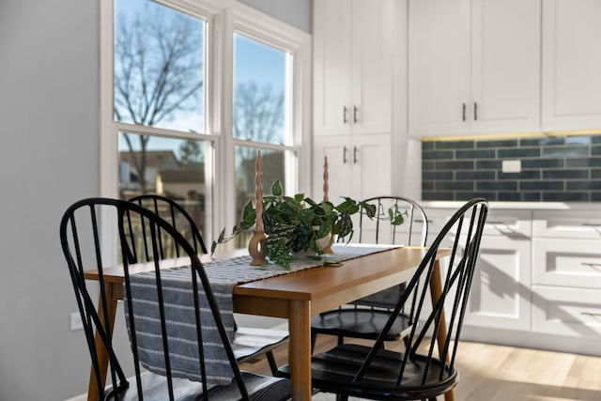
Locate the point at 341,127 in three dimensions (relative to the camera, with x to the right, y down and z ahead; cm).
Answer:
(29, -52, 440)

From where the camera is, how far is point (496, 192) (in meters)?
4.44

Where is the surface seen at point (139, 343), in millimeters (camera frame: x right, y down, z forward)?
(-413, 366, 1603)

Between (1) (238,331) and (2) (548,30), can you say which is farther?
(2) (548,30)

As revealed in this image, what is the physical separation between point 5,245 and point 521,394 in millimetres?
2371

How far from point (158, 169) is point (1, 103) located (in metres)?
0.95

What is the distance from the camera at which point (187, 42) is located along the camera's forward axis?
3.44 m

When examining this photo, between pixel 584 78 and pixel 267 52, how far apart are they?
2.00 m

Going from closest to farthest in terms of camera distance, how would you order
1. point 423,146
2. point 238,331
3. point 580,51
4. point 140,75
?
1. point 238,331
2. point 140,75
3. point 580,51
4. point 423,146

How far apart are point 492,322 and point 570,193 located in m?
1.07

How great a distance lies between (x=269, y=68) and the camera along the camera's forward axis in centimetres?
420

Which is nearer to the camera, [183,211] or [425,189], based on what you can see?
[183,211]

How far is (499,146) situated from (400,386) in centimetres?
309

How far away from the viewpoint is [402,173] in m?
4.39

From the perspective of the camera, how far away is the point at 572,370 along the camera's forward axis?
3.34 m

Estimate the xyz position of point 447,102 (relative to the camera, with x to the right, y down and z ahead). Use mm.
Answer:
(991, -658, 4215)

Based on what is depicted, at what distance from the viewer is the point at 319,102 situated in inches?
176

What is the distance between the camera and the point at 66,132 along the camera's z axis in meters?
2.65

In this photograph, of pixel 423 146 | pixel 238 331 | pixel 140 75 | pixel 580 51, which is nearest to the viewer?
pixel 238 331

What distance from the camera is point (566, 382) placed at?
10.3 ft

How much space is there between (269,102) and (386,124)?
2.62 feet

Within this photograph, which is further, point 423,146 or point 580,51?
point 423,146

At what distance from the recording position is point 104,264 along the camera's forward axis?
2.85 metres
